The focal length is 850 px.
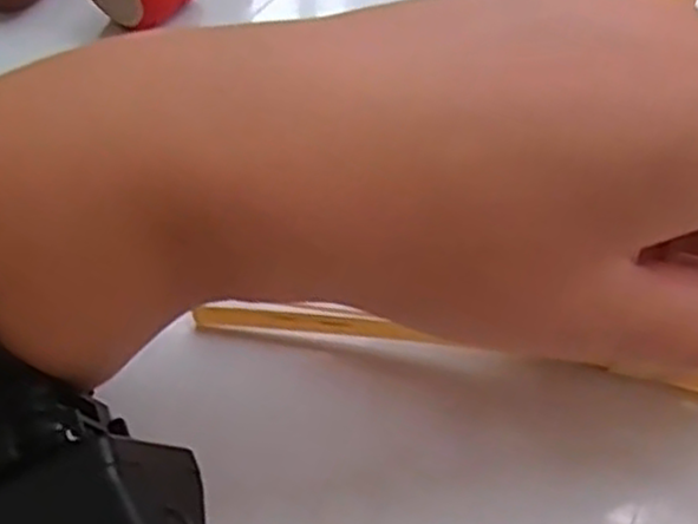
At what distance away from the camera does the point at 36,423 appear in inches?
5.97

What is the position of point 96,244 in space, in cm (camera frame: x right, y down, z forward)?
(-4.2, -0.3, 13.7)

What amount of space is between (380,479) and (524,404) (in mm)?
42

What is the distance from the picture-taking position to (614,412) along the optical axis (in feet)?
0.719

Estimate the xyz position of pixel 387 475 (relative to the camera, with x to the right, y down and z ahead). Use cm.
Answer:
(0.9, 5.1, 20.5)

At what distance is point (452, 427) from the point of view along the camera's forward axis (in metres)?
0.213

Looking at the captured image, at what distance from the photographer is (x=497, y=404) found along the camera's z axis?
0.218 m

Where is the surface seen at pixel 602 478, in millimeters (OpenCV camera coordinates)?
(60, 52, 208)

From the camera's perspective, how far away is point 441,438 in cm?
21.1

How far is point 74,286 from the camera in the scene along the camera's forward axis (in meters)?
0.138

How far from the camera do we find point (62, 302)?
14.0 cm

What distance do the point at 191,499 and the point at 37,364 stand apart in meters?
0.041

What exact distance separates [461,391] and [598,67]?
0.096 metres

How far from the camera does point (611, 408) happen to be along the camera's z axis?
8.64 inches

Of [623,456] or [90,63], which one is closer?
[90,63]

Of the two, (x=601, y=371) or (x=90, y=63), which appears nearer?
(x=90, y=63)

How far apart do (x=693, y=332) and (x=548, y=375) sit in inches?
2.28

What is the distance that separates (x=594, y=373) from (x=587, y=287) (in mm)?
77

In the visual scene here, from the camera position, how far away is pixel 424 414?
0.214 metres

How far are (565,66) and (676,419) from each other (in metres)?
0.109
